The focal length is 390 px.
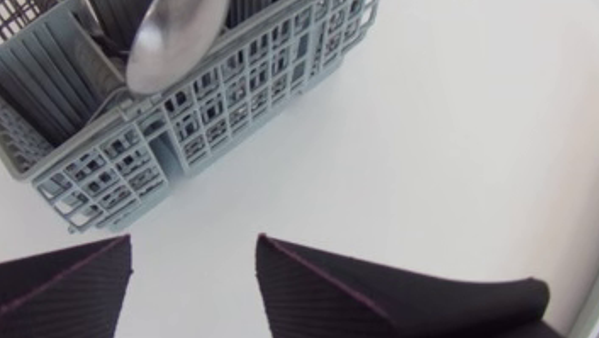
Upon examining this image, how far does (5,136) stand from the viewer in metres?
0.128

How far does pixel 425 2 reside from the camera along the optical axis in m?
0.336

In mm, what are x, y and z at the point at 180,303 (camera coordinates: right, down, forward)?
(-68, 83, 217)

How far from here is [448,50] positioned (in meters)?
0.317

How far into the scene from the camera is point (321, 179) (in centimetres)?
25.8

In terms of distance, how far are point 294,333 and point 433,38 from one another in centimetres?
29.7

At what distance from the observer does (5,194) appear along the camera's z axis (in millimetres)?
220

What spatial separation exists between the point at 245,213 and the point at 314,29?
12.0cm

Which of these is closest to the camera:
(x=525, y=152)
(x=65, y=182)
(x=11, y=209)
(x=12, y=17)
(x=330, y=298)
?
(x=330, y=298)

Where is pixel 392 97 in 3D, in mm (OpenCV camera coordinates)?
(74, -53, 290)

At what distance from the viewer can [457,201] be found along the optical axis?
0.874 feet

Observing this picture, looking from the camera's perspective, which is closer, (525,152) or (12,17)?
(12,17)

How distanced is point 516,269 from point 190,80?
263 mm

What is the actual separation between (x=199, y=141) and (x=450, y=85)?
0.709ft

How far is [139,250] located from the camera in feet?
0.737

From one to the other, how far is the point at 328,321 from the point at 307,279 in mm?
14

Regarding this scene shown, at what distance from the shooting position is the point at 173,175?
24.2 centimetres

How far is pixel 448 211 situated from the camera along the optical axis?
263mm

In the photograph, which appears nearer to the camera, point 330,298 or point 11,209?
point 330,298

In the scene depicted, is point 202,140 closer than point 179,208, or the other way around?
point 202,140

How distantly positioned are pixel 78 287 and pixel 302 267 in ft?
0.178

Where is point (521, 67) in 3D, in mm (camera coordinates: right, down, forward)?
(226, -91, 326)

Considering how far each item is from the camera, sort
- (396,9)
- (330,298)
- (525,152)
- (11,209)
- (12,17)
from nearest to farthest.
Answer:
(330,298)
(12,17)
(11,209)
(525,152)
(396,9)
